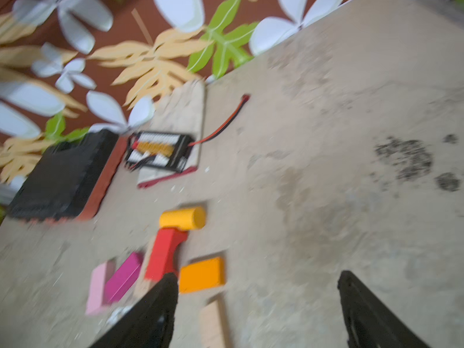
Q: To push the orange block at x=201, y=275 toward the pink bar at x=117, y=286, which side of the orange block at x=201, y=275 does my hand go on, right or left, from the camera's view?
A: right
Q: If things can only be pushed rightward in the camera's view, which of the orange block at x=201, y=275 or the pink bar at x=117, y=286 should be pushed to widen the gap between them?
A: the orange block
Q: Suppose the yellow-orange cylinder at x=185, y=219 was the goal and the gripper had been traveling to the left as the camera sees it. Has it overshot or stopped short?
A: stopped short
